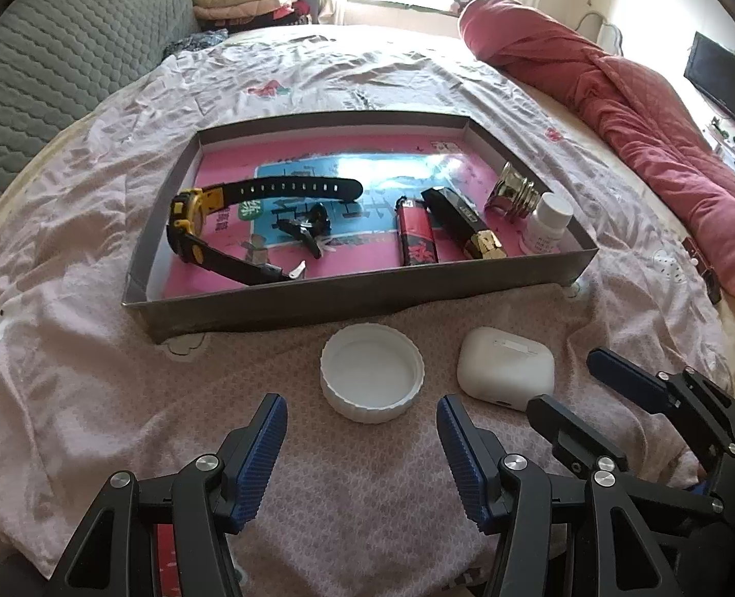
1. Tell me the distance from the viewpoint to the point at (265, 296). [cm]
14.4 centimetres.
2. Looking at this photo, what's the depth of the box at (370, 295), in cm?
16.2 centimetres.
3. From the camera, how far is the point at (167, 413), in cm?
12.1 centimetres.
